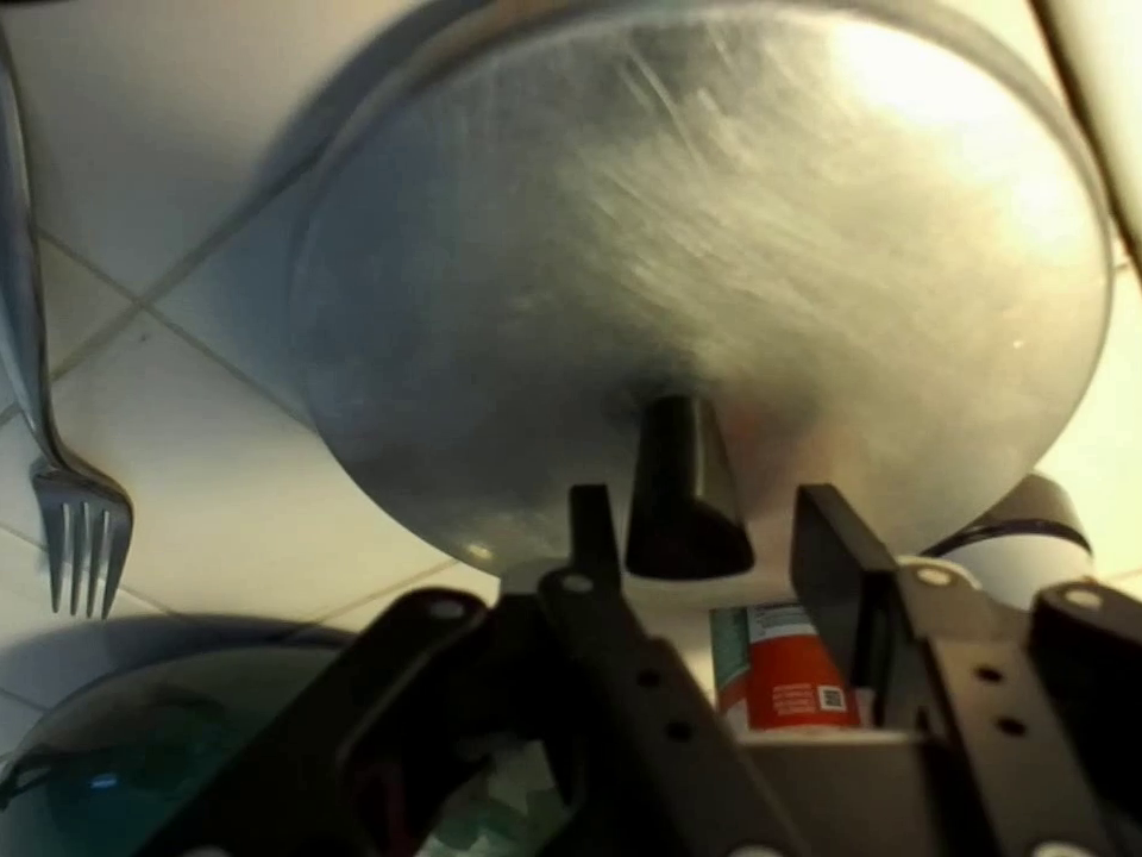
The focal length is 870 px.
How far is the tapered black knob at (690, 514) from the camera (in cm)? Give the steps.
Physical size ≈ 3.3 cm
Endpoints: (690, 396), (690, 581)
Size in the image = 581 − 396 = 185 px
Distance from the camera = focal length × physical size ÷ size in the image = 870 × 3.3 ÷ 185 = 15.5 cm
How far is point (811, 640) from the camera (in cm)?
22.8
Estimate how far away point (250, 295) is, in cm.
19.2
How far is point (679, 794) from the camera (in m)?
0.076
